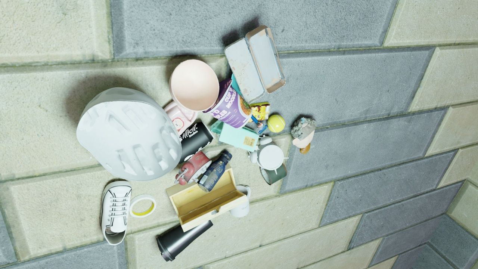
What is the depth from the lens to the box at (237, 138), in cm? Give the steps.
Opposite edges: (210, 127), (258, 142)
True span across the view ≈ 17.1 cm
Span in the image = √((258 - 210)² + (142 - 127)²) = 50 px
Focal length ≈ 340 px
Depth = focal length × true span / span in the image = 340 × 17.1 / 50 = 116.3 cm
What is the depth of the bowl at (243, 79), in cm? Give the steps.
Opposite edges: (238, 54), (257, 98)
True span across the view ≈ 15.1 cm
Span in the image = √((257 - 238)² + (98 - 54)²) = 48 px
Depth = focal length × true span / span in the image = 340 × 15.1 / 48 = 107.0 cm
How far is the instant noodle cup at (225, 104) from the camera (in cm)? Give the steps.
Opposite edges: (218, 95), (252, 115)
True span across the view ≈ 12.0 cm
Span in the image = √((252 - 218)² + (115 - 95)²) = 39 px
Depth = focal length × true span / span in the image = 340 × 12.0 / 39 = 104.6 cm
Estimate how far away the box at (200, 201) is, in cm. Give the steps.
Opposite edges: (175, 210), (235, 182)
True span across the view ≈ 24.4 cm
Span in the image = √((235 - 175)² + (210 - 182)²) = 66 px
Depth = focal length × true span / span in the image = 340 × 24.4 / 66 = 125.7 cm
